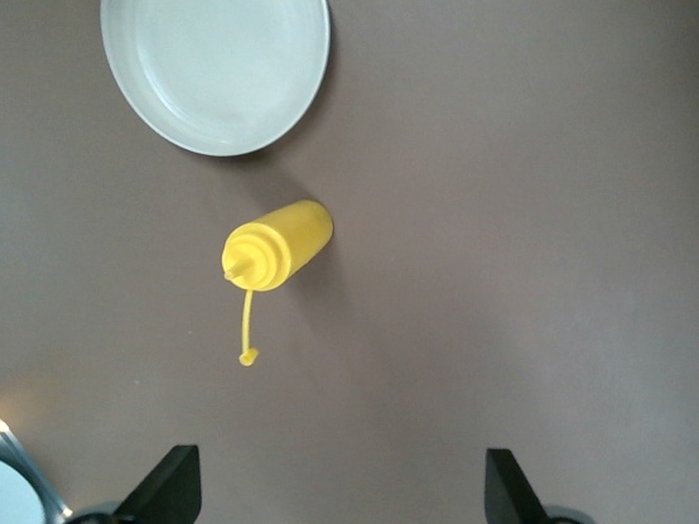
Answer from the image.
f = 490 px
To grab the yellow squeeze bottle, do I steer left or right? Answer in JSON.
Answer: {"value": "left"}
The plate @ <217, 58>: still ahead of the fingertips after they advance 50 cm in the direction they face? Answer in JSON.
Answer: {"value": false}
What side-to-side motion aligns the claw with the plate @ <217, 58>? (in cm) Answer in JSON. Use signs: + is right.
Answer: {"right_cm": -12.8}
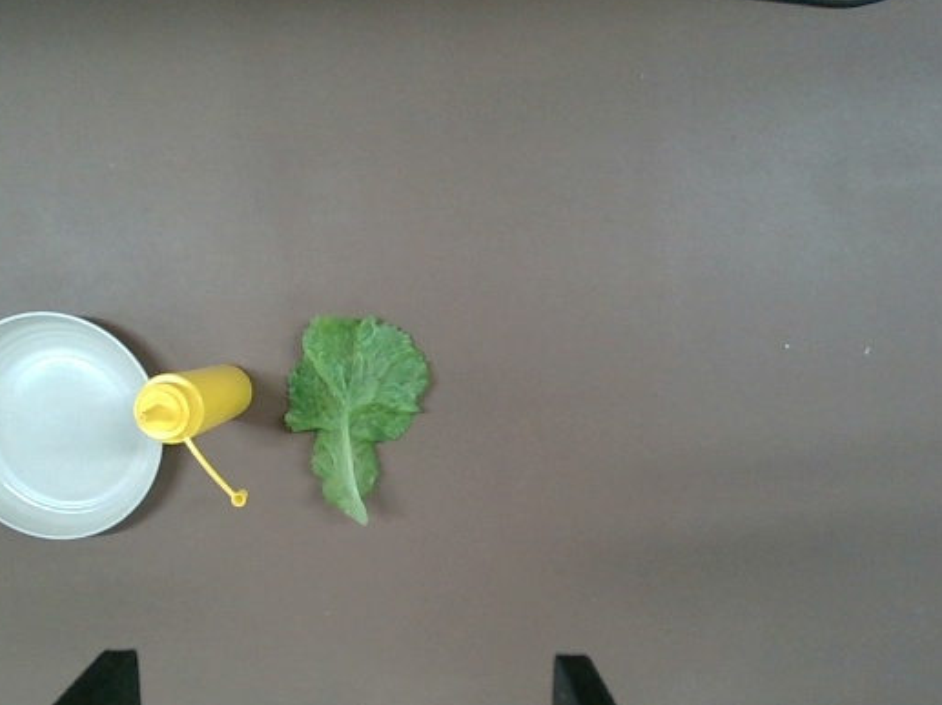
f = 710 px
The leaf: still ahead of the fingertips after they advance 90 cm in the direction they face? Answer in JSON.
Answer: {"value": false}
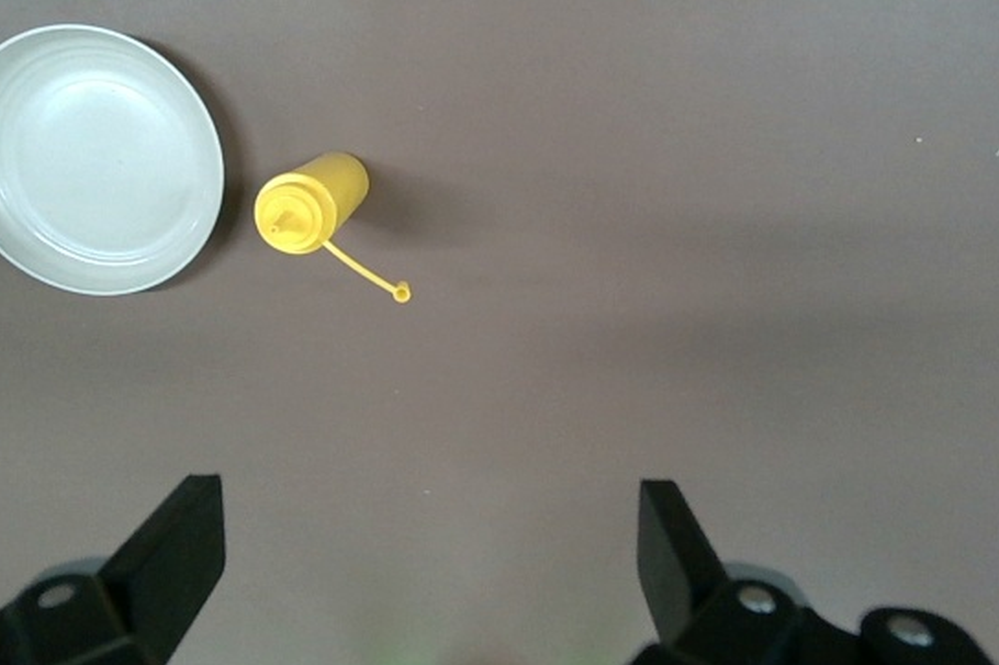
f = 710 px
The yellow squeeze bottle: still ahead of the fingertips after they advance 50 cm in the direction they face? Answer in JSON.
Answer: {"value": false}
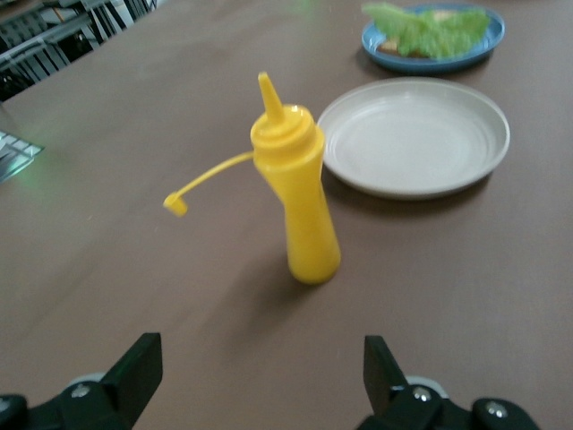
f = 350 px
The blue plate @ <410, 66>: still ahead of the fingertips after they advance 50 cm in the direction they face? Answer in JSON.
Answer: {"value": false}
